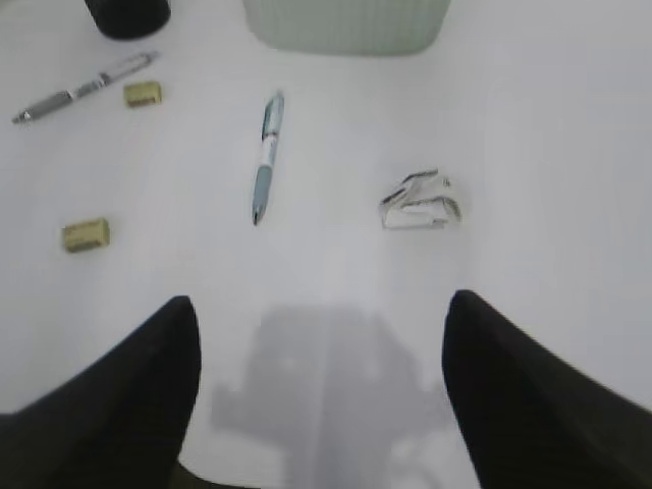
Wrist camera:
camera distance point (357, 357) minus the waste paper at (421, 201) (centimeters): -5.3
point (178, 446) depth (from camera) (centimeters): 10.8
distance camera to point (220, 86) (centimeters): 46.9
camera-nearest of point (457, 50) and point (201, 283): point (201, 283)
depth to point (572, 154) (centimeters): 41.3
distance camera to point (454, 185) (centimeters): 40.0
